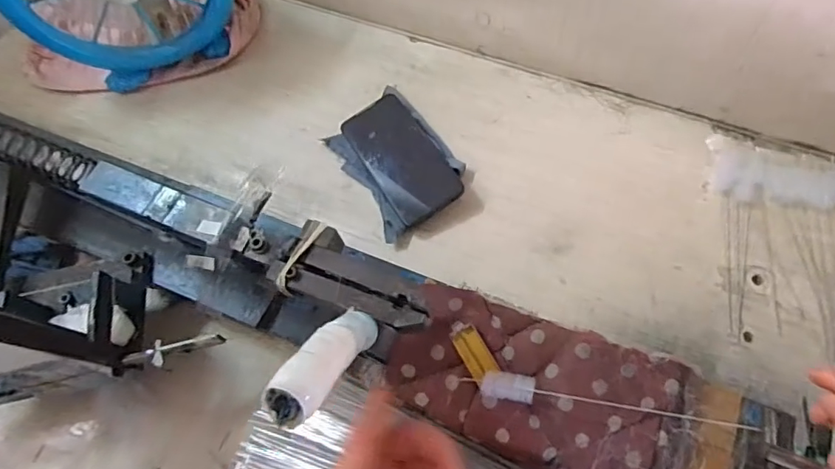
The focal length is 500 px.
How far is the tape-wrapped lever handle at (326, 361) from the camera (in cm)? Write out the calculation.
Edge pixels: (365, 313), (274, 422)
Real span across the line of sight ≈ 7.7 cm
Span in pixels = √((365 - 274)² + (422 - 313)²) = 142 px
Depth = focal length × real span / span in pixels = 500 × 7.7 / 142 = 27.1 cm
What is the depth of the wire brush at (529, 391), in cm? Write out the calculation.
Edge pixels: (480, 395), (755, 426)
Real span across the line of sight ≈ 22.1 cm
Span in pixels = √((755 - 480)² + (426 - 395)²) = 277 px
Depth = focal length × real span / span in pixels = 500 × 22.1 / 277 = 39.9 cm
